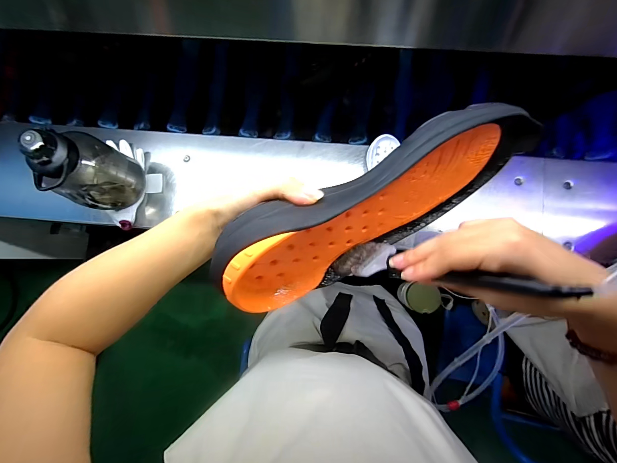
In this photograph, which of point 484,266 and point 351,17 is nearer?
point 484,266

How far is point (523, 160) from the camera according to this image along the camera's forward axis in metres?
0.624

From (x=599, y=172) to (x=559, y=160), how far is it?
79 mm

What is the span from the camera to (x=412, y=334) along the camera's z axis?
60.5 cm

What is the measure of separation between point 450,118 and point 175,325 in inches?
53.23

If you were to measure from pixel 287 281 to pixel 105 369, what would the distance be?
138.9cm

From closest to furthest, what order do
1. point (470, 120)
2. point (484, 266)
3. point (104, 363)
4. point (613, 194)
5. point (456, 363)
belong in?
point (484, 266), point (470, 120), point (456, 363), point (613, 194), point (104, 363)

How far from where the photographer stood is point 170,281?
0.268m

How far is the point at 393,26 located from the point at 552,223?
579 millimetres

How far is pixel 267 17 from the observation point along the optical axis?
66.4 cm

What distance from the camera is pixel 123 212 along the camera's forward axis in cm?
64.5

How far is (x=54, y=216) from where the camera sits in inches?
27.36

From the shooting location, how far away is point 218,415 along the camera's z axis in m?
0.215

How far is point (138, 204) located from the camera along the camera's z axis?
25.92 inches

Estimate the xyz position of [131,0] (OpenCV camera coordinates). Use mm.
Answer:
(-330, -432, 527)

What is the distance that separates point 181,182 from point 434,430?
66.3cm

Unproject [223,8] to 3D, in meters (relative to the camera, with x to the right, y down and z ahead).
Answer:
(-0.187, -0.491, 0.621)

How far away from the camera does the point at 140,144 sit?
0.675 m

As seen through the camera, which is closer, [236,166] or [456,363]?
[456,363]

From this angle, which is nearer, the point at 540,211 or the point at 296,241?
the point at 296,241

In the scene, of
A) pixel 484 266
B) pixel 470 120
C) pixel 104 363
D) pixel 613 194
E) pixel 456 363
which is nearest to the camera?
pixel 484 266

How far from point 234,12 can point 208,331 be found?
1.150 m

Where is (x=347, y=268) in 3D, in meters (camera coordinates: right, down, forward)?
(0.039, 0.036, 0.277)
